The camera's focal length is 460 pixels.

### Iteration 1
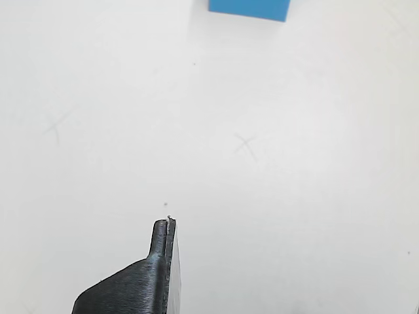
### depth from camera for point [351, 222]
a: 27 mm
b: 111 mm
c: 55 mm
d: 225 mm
d

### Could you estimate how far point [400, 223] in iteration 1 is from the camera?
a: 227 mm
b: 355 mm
a

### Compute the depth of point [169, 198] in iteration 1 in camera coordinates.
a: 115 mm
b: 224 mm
b


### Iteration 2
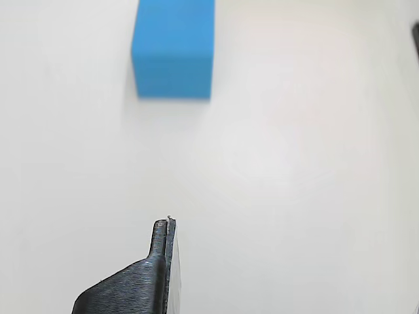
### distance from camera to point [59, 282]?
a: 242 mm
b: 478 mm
a

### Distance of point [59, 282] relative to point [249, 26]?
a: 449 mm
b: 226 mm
b

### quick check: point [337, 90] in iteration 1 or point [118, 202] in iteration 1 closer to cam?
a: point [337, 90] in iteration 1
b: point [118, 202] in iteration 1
b

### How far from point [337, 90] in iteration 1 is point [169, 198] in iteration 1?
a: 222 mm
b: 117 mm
b

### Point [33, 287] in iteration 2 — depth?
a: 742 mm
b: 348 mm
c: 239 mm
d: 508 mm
c

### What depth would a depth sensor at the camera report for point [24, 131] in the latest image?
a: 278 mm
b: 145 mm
a

